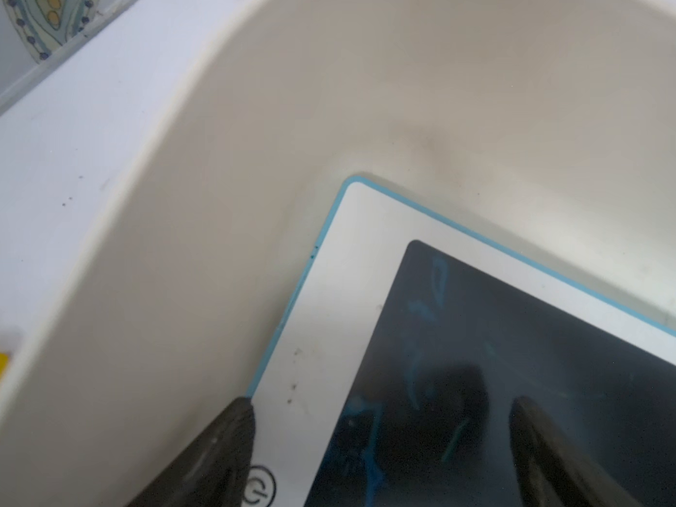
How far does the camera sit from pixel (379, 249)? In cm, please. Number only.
11.0
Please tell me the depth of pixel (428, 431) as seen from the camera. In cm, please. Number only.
10.5
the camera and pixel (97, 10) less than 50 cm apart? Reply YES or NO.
YES
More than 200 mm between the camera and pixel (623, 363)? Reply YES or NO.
NO
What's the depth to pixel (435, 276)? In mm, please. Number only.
109
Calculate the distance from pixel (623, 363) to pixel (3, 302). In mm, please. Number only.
215
